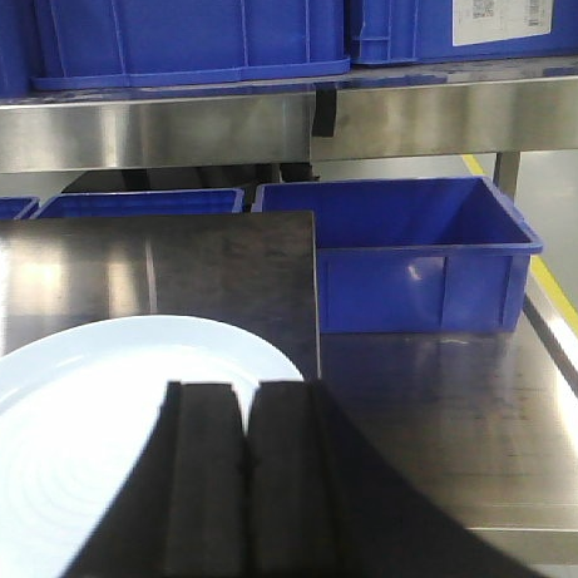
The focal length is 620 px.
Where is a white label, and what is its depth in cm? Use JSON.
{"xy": [497, 8], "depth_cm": 65.7}
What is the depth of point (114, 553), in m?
0.07
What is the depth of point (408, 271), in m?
1.04
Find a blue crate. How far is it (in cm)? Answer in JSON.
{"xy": [393, 28], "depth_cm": 66.9}
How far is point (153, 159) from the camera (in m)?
0.55
